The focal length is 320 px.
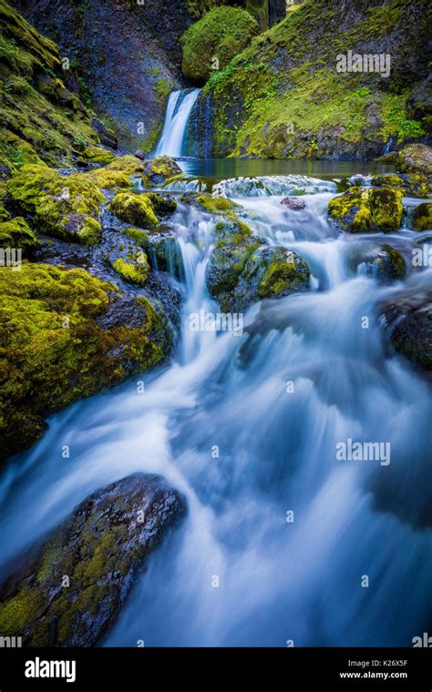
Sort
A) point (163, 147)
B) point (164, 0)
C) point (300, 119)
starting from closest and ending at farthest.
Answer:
1. point (300, 119)
2. point (163, 147)
3. point (164, 0)

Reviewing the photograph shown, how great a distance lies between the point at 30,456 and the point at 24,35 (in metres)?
15.6

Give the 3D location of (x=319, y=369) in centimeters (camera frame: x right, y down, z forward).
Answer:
(130, 29, 408)

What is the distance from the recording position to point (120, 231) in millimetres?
5059

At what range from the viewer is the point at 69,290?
12.1ft

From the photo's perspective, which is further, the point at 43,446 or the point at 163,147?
the point at 163,147

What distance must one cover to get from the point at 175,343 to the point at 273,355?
4.57ft

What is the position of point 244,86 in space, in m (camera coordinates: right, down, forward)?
(1.73, -15.66, 19.52)

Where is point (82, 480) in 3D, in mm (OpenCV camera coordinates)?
(-1260, 1269, 3061)

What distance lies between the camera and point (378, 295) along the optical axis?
4.91m

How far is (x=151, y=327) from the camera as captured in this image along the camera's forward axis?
163 inches

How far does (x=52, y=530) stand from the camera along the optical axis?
2.62m

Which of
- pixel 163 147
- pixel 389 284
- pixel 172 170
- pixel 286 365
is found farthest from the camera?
pixel 163 147

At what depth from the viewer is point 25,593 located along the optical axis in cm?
218

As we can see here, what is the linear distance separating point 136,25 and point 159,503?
1248 inches

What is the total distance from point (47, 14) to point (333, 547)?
99.6 feet

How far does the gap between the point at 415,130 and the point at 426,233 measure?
924cm

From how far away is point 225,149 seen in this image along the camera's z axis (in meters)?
19.2

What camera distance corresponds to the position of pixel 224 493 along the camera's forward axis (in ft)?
10.2

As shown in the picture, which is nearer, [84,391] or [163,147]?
[84,391]

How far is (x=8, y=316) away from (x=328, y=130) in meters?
16.2

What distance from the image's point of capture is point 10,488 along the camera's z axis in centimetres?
300

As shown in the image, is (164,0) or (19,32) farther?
(164,0)
